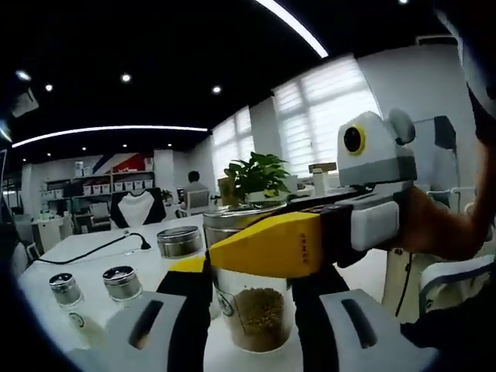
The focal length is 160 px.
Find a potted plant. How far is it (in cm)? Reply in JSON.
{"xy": [257, 178], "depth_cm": 88.2}
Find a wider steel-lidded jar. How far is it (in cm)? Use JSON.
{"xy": [256, 304], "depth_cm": 8.3}
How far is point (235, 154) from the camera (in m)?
3.68
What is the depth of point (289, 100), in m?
2.49
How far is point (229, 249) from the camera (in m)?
0.06
